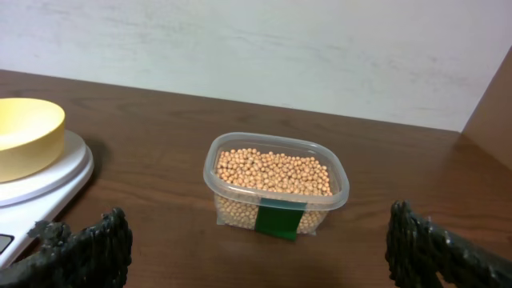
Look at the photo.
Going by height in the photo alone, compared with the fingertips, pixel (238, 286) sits lower.
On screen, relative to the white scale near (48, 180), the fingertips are lower.
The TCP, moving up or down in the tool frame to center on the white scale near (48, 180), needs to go 80 mm down.
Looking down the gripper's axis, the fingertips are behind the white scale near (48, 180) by 159 mm.
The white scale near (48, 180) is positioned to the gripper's left.
